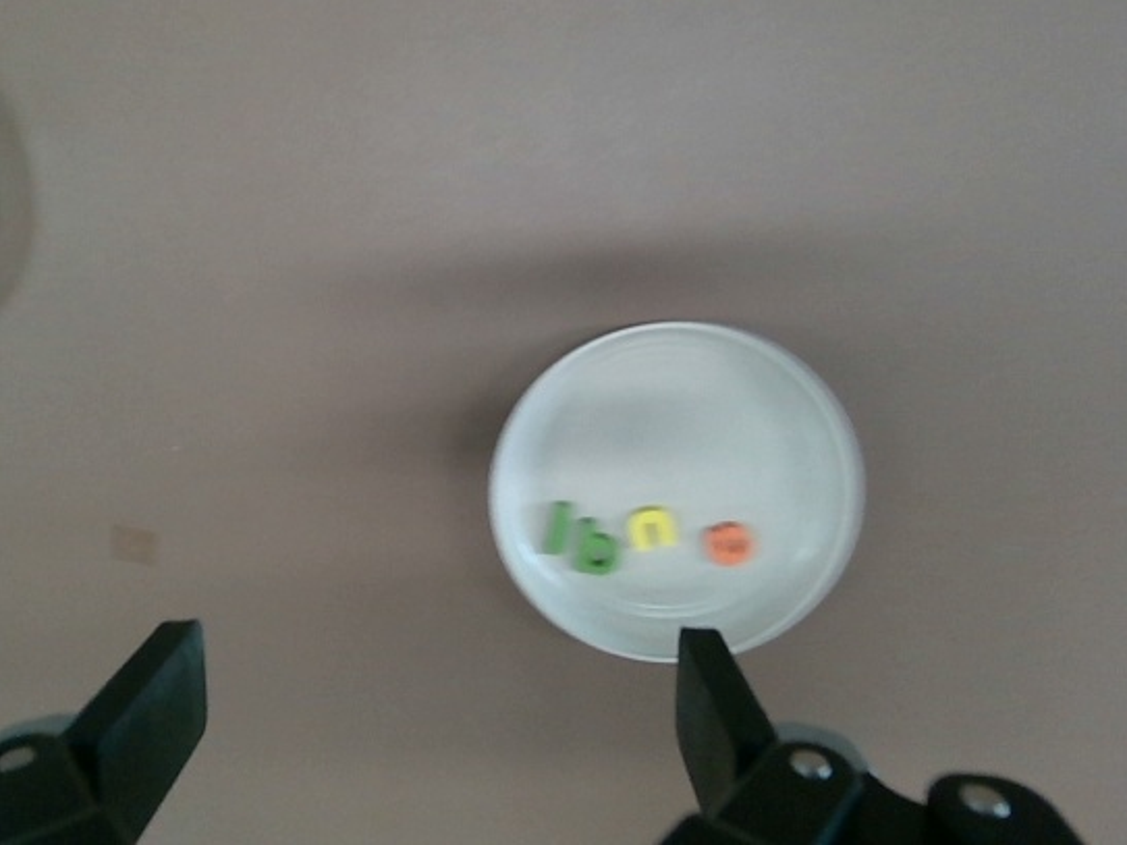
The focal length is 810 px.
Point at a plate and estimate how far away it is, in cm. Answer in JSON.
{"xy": [677, 472], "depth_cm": 46.1}
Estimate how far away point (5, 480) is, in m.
0.512
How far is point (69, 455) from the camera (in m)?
0.504
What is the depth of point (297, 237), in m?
0.462
